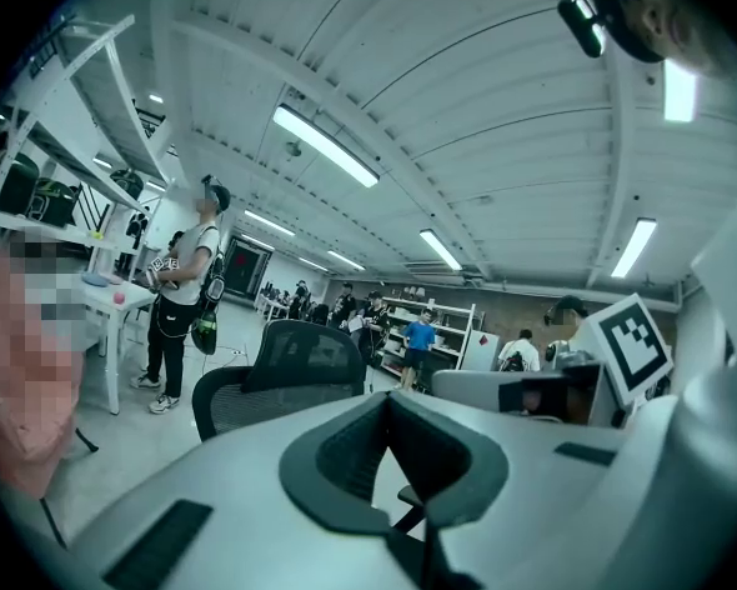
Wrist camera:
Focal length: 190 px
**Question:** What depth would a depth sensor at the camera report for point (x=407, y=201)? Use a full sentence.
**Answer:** The range from the camera to point (x=407, y=201) is 257 cm.

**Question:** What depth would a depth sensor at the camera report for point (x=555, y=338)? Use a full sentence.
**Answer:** The range from the camera to point (x=555, y=338) is 249 cm.

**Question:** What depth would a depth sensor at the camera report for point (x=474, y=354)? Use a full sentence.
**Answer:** The range from the camera to point (x=474, y=354) is 305 cm.

